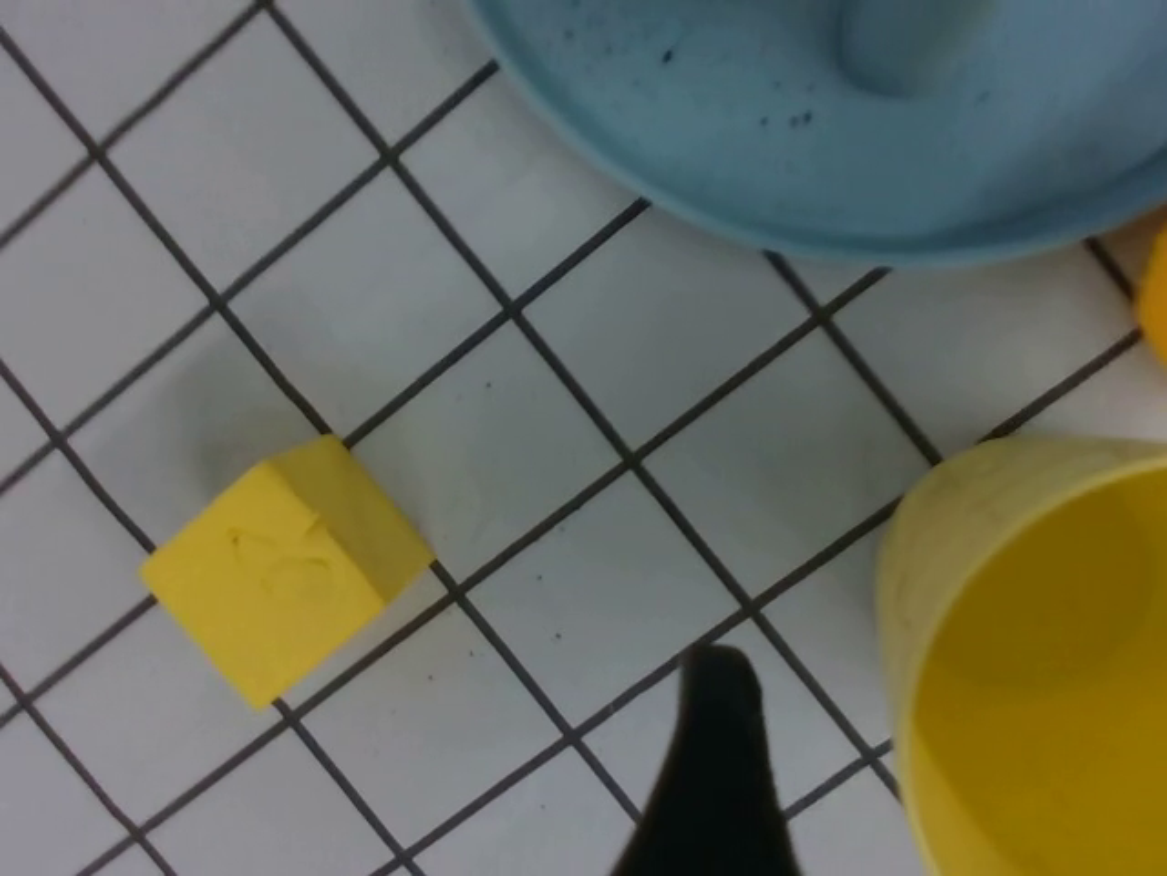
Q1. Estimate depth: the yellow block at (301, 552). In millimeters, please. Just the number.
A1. 204

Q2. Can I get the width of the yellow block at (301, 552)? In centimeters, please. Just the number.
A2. 4.6

